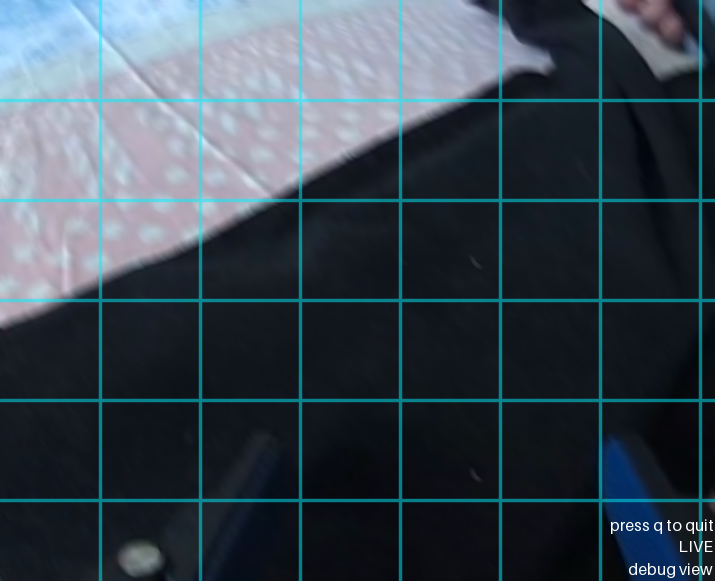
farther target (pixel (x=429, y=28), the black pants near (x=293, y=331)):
pixel (x=429, y=28)
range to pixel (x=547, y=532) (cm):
11.7
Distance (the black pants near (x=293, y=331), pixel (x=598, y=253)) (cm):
10.3
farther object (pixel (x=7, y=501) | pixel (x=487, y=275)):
pixel (x=487, y=275)
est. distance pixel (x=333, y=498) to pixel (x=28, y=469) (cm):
7.8
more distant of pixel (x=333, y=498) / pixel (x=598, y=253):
pixel (x=598, y=253)
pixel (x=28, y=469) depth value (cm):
12.4
